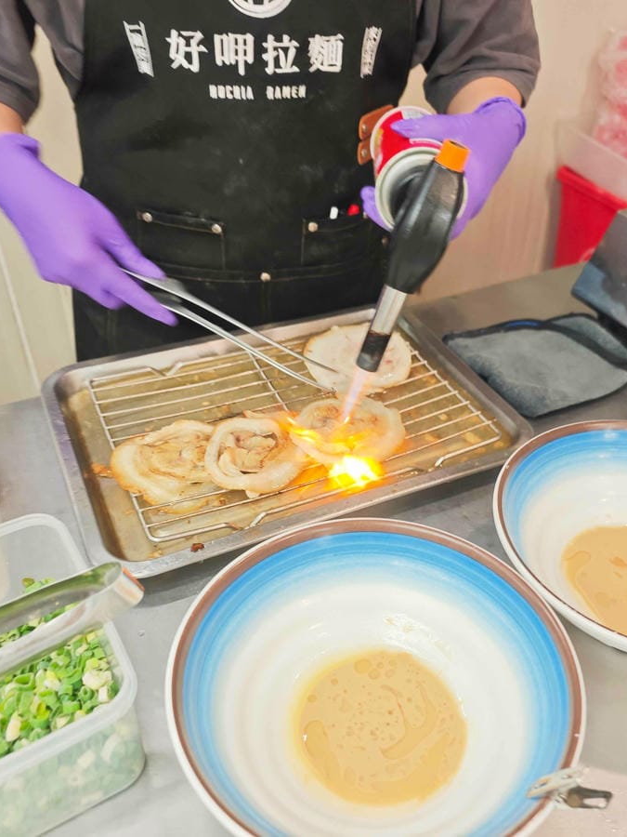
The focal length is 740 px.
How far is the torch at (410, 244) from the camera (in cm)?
54.1
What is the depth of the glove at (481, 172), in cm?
61.9
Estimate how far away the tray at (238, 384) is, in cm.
62.8
